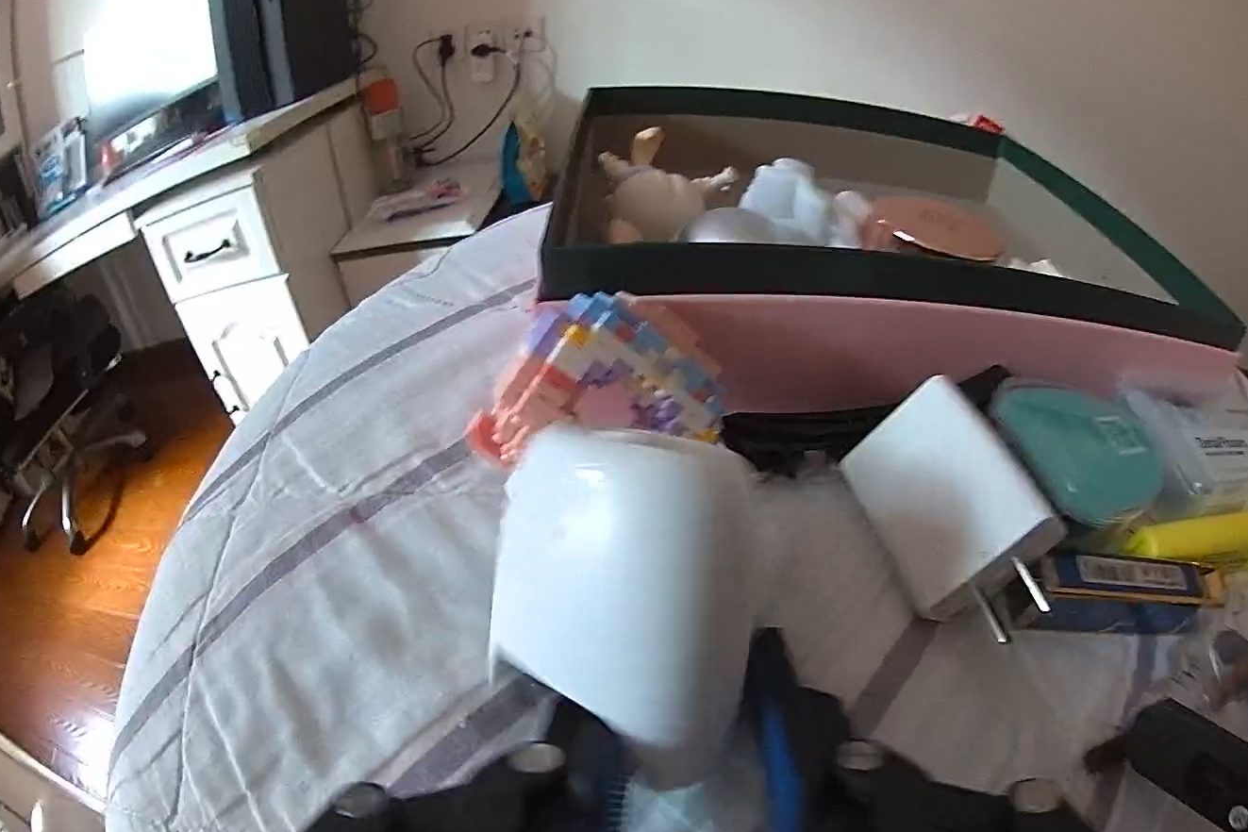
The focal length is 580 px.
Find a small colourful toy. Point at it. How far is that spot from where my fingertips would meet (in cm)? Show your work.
Where the fingertips would meet: pixel (688, 647), depth ≈ 13.1 cm
Small colourful toy: pixel (601, 362), depth ≈ 12.0 cm
Ahead = object depth − fingertip depth = 12.0 − 13.1 = -1.1 cm
Right of the fingertips ≈ -1.8 cm
Down from the fingertips ≈ -6.3 cm
Total distance = √(ahead² + right² + down²) = √((-1.1)² + (-1.8)² + (-6.3)²) = 6.6 cm
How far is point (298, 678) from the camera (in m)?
0.11
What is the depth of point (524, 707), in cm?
11.2
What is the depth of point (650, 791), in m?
0.10
